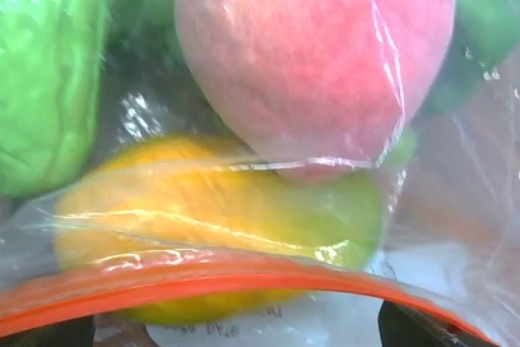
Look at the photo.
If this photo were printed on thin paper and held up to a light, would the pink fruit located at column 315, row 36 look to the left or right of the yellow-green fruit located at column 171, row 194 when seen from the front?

right

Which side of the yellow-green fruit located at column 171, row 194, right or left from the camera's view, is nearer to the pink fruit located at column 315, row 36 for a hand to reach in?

right

